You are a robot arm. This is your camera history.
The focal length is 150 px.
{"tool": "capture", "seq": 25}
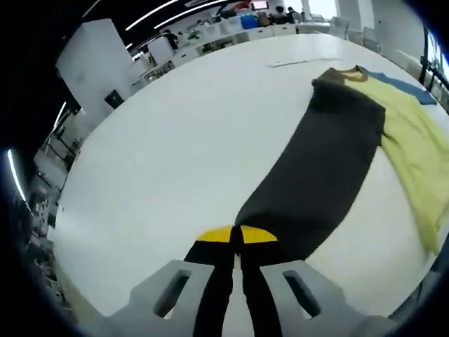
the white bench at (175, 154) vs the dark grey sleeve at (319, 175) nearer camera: the dark grey sleeve
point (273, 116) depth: 233 millimetres
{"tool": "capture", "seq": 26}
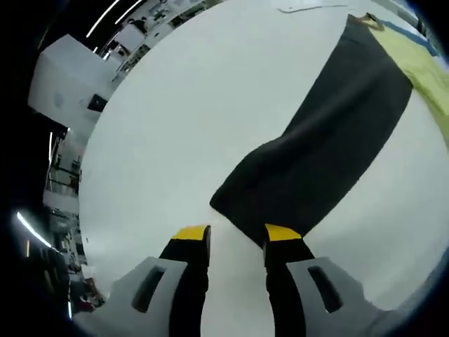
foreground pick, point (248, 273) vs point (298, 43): point (248, 273)
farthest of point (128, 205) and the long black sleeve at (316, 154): point (128, 205)
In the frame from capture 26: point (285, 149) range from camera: 128 millimetres
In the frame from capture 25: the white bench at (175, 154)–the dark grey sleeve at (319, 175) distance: 226 millimetres
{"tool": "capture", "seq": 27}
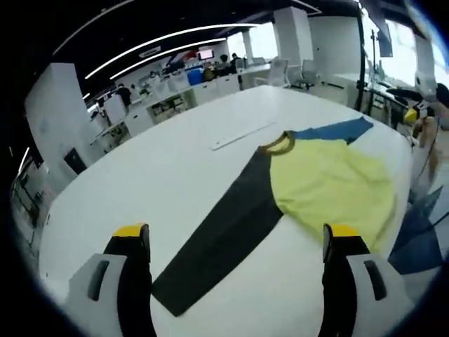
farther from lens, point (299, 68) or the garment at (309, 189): point (299, 68)
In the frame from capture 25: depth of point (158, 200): 205 millimetres
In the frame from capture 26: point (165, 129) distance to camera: 228 millimetres
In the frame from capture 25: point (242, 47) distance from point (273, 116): 678 millimetres
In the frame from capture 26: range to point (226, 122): 175 millimetres
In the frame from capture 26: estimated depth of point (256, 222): 123 millimetres
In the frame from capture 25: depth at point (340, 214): 116 millimetres
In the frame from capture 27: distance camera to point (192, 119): 784 millimetres
